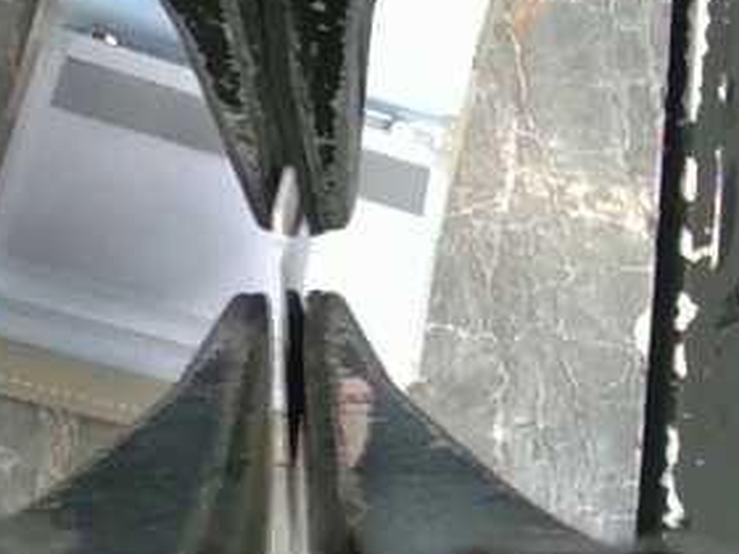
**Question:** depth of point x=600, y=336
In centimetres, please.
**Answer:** Maybe 28.6 cm.

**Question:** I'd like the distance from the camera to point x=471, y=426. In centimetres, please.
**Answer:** Maybe 27.5 cm.

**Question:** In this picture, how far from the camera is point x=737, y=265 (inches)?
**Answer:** 11.7 in or so.

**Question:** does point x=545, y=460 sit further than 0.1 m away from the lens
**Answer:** yes

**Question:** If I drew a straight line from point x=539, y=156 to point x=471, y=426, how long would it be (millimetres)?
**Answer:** Roughly 68 mm.

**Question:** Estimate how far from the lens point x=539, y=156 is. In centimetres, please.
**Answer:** Roughly 28.5 cm from the viewpoint.

